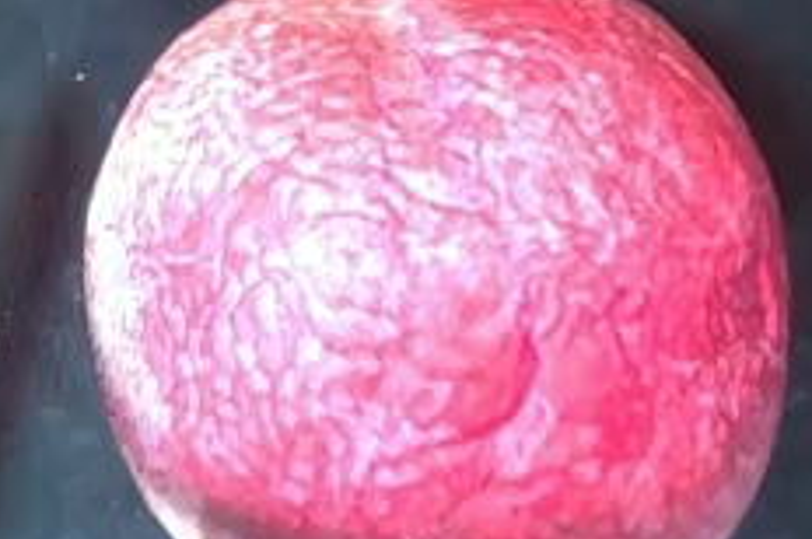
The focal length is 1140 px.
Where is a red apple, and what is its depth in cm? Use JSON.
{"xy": [435, 274], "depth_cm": 8.0}
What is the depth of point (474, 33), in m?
0.094
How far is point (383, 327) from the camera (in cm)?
7.9
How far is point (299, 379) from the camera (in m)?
0.081
